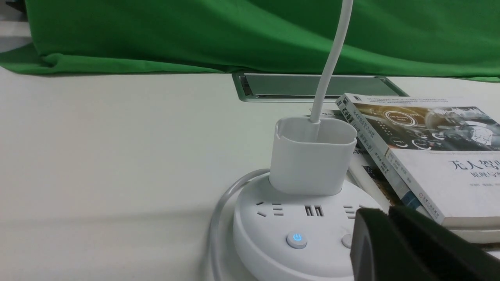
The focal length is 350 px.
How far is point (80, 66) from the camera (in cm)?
57.1
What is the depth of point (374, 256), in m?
0.093
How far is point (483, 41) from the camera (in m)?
0.694
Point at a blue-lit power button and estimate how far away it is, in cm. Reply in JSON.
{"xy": [295, 239], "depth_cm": 26.7}
